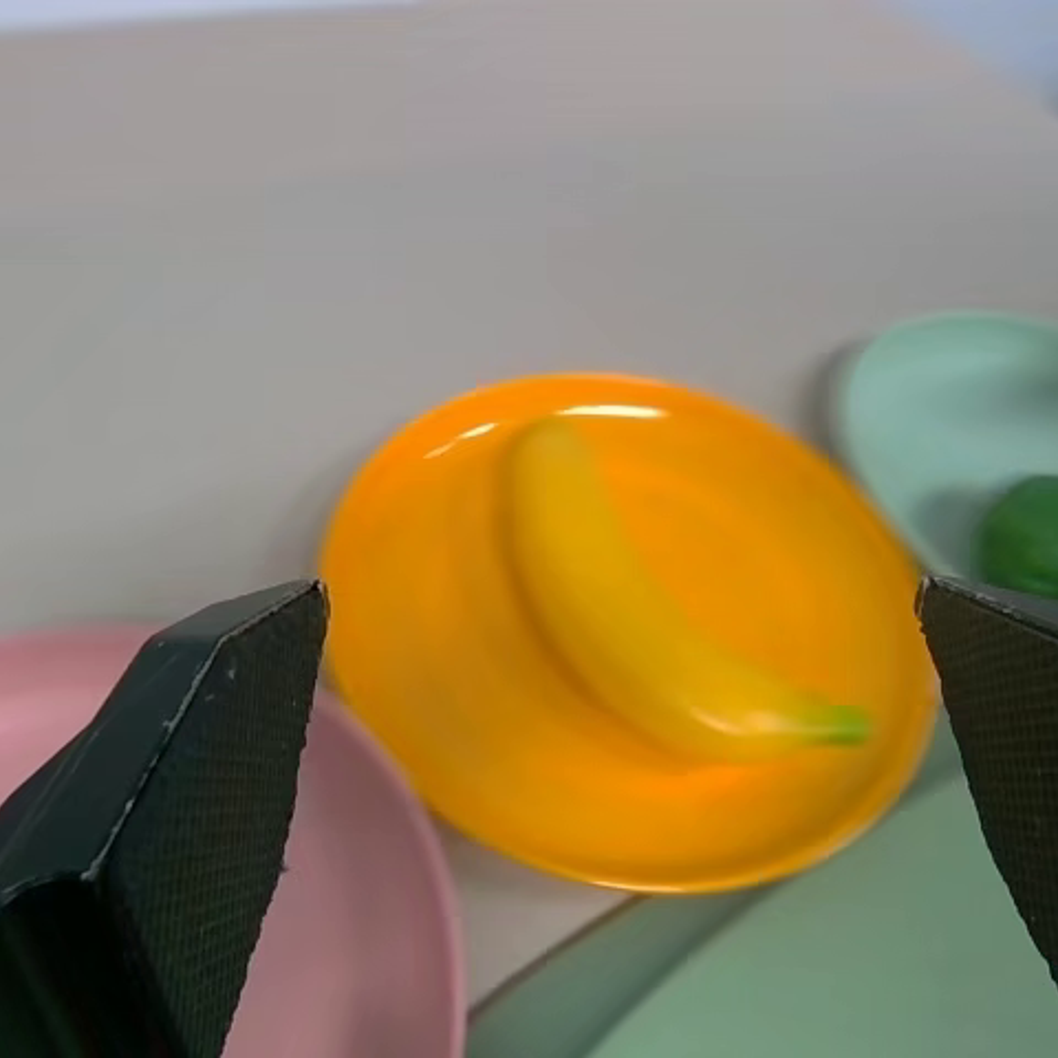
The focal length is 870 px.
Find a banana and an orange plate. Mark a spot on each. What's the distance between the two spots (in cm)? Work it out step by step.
Banana: pixel (702, 699), depth ≈ 24.5 cm
Orange plate: pixel (770, 549), depth ≈ 30.6 cm
Gap in the image plane ≈ 5.4 cm
Depth gap = 30.6 - 24.5 = 6.1 cm
Total distance = √(gap in the image plane² + depth gap²) = √(5.4² + 6.1²) = 8.1 cm
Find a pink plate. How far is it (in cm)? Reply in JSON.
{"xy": [358, 959], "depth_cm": 19.7}
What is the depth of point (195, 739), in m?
0.068
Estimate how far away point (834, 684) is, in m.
0.270
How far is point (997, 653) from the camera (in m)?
0.084
